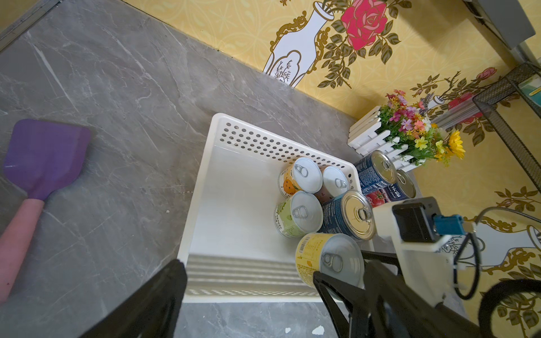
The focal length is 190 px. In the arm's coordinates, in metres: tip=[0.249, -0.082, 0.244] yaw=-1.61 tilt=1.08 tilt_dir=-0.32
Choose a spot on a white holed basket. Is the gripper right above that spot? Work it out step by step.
White holed basket: at (235, 254)
Spot straight below the gripper: (195, 280)
Error right in the image ≈ 0.059 m
Error up in the image ≈ 0.036 m
Image right, in the arm's axes = (cos(yaw), sin(yaw)) = (cos(-1.61), sin(-1.61)) = (-0.039, -0.999)
Image up, in the arm's axes = (-sin(yaw), cos(yaw)) = (0.999, -0.039)
Move = error right · image right + error up · image up = 0.059 · (-0.039, -0.999) + 0.036 · (0.999, -0.039) = (0.034, -0.060) m
Target = tip + move = (0.249, -0.082) + (0.034, -0.060) = (0.283, -0.142) m
Distance to move = √(0.034² + (-0.060)²) = 0.069 m
Lined up (within 0.02 m)? 0.069 ≥ 0.02, so no
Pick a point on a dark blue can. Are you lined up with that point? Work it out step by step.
Dark blue can: at (376, 170)
Spot straight below the gripper: (195, 280)
Error right in the image ≈ 0.345 m
Error up in the image ≈ 0.208 m
Image right, in the arm's axes = (cos(yaw), sin(yaw)) = (cos(-1.61), sin(-1.61)) = (-0.039, -0.999)
Image up, in the arm's axes = (-sin(yaw), cos(yaw)) = (0.999, -0.039)
Move = error right · image right + error up · image up = 0.345 · (-0.039, -0.999) + 0.208 · (0.999, -0.039) = (0.194, -0.353) m
Target = tip + move = (0.249, -0.082) + (0.194, -0.353) = (0.443, -0.435) m
Distance to move = √(0.194² + (-0.353)²) = 0.403 m
Lined up (within 0.02 m)? 0.403 ≥ 0.02, so no
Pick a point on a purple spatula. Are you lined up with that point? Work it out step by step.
Purple spatula: at (48, 146)
Spot straight below the gripper: (195, 280)
Error right in the image ≈ -0.222 m
Error up in the image ≈ 0.145 m
Image right, in the arm's axes = (cos(yaw), sin(yaw)) = (cos(-1.61), sin(-1.61)) = (-0.039, -0.999)
Image up, in the arm's axes = (-sin(yaw), cos(yaw)) = (0.999, -0.039)
Move = error right · image right + error up · image up = -0.222 · (-0.039, -0.999) + 0.145 · (0.999, -0.039) = (0.154, 0.216) m
Target = tip + move = (0.249, -0.082) + (0.154, 0.216) = (0.403, 0.134) m
Distance to move = √(0.154² + 0.216²) = 0.265 m
Lined up (within 0.02 m)? 0.265 ≥ 0.02, so no
